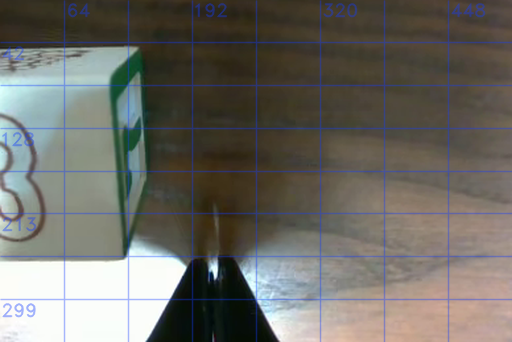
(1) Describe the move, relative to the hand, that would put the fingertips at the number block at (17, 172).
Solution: Left: 26 millimeters, then up: 41 millimeters, then back: 19 millimeters.
